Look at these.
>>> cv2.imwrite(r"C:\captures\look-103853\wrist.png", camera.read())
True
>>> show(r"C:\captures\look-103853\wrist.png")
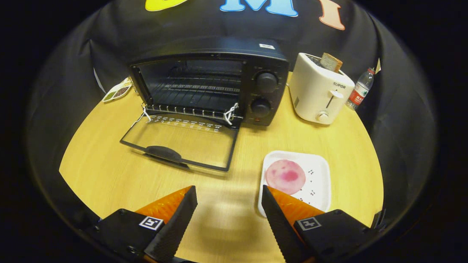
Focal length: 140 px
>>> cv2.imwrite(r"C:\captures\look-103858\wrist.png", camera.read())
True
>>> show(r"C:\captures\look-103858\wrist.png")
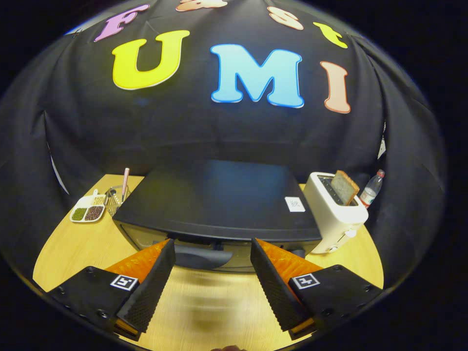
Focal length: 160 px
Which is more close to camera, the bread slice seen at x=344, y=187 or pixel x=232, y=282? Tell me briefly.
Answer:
It's pixel x=232, y=282.
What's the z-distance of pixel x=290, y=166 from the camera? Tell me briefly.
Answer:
Close to 69.3 centimetres.
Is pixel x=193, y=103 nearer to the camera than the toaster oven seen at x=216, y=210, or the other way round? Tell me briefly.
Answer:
The toaster oven seen at x=216, y=210.
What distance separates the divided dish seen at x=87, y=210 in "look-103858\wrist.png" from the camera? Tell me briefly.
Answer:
Estimated at 36.8 centimetres.
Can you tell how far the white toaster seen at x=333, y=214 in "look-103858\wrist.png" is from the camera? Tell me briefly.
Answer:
Approximately 29.5 centimetres.
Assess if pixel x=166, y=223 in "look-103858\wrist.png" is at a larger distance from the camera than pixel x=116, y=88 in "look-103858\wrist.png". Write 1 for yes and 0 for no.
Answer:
0
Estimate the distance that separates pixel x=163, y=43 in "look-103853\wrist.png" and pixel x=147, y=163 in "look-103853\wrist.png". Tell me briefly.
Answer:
The distance is about 65.5 centimetres.
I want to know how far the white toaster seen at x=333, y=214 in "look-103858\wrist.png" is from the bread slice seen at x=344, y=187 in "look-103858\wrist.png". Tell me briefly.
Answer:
Estimated: 9.8 centimetres.
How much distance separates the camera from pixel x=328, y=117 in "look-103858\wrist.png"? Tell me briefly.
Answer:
58.5 centimetres.
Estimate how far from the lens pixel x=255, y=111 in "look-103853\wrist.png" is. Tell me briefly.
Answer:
It's about 25.5 centimetres away.
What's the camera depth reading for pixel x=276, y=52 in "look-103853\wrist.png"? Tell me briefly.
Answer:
Its depth is about 18.9 centimetres.
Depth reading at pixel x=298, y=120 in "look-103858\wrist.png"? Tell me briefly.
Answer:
Maybe 59.0 centimetres.
